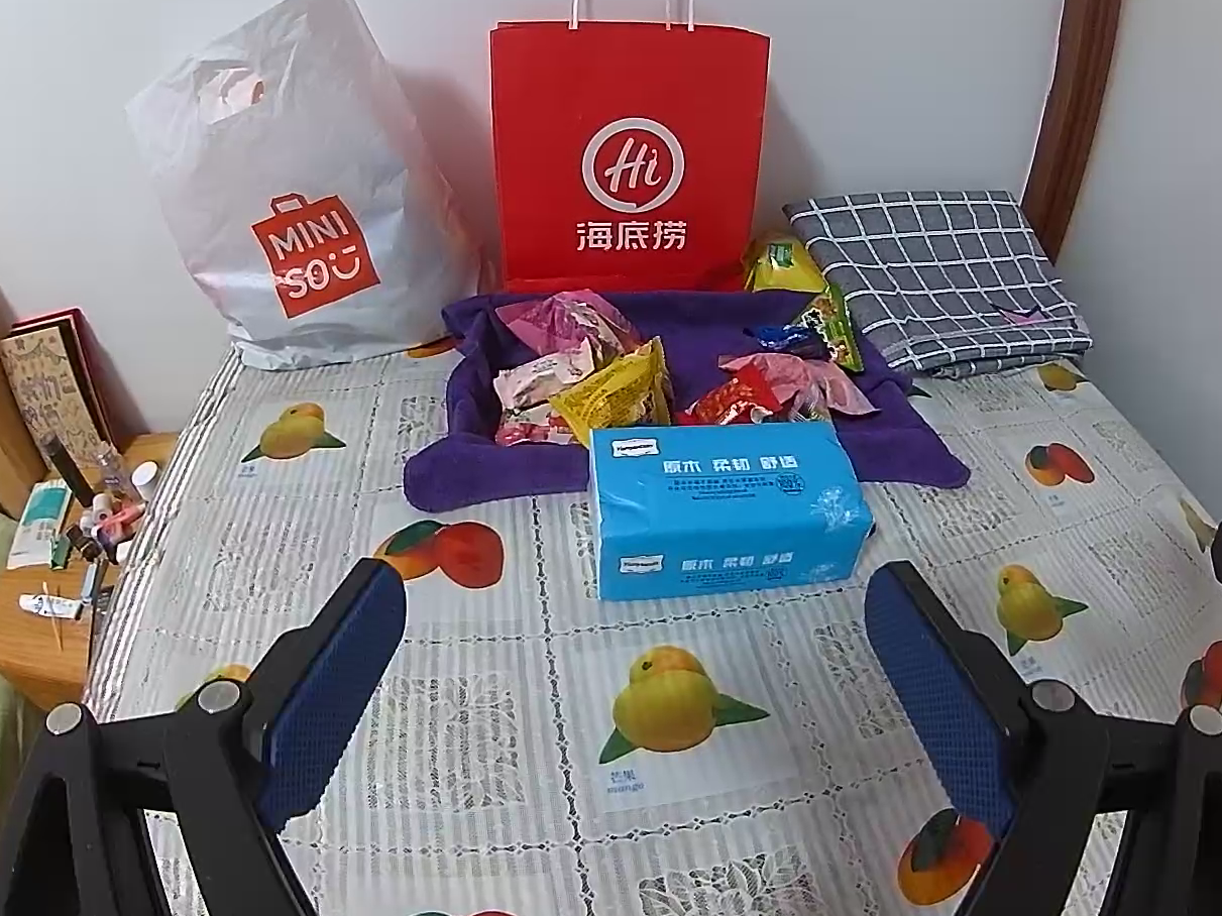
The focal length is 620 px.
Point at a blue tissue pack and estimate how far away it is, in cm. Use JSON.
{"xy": [698, 508], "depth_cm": 32.4}
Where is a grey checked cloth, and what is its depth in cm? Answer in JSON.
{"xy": [946, 281], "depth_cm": 60.4}
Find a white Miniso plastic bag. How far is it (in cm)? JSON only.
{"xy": [306, 204], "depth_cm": 41.3}
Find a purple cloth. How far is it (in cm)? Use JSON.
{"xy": [889, 445], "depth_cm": 41.1}
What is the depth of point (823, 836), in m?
0.229
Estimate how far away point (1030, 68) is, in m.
0.587
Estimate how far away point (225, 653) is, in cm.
28.2
